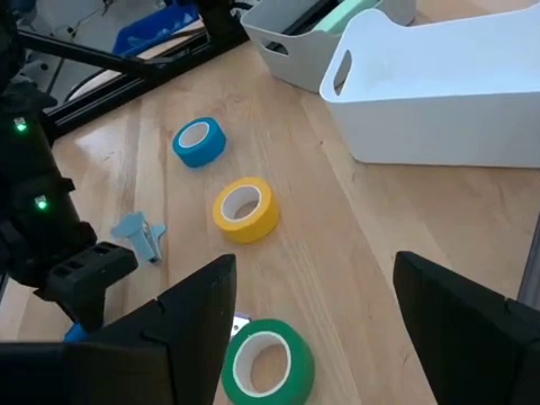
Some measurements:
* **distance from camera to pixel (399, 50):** 14.3 inches
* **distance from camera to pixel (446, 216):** 11.1 inches
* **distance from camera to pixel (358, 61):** 14.1 inches
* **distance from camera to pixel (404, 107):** 10.5 inches
